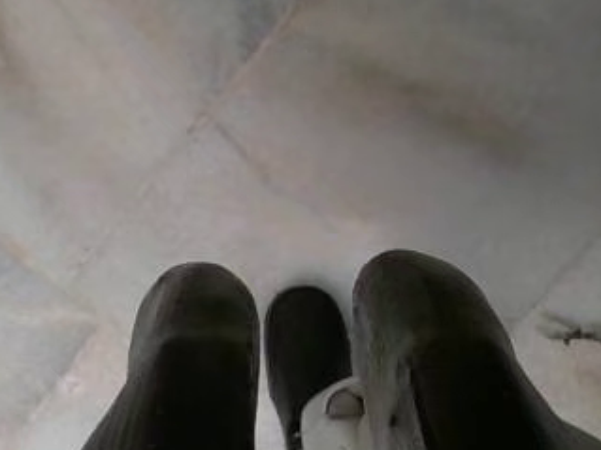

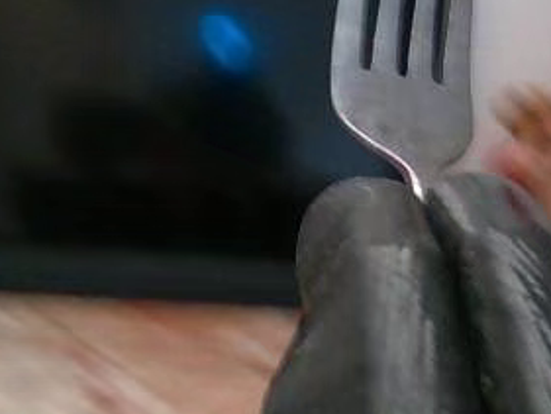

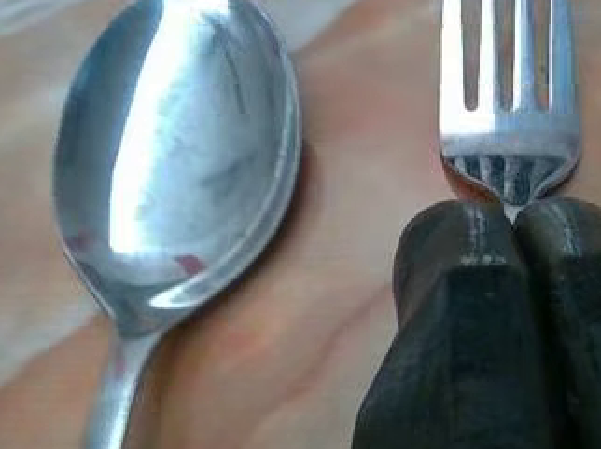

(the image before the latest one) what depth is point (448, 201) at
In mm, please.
85
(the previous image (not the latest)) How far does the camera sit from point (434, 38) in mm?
119
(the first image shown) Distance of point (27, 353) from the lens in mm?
636
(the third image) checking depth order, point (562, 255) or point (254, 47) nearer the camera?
point (562, 255)
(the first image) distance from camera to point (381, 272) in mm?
94
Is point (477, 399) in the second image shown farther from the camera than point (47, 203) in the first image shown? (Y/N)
N
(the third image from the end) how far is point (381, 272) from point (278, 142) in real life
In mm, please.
564
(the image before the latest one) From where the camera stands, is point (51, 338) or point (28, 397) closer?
point (28, 397)
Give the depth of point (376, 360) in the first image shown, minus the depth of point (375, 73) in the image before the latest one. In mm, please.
-32
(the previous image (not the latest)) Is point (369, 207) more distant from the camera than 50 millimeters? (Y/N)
Y
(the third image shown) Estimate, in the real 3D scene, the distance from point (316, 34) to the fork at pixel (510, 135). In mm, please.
47
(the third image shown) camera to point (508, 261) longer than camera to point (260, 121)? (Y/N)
N
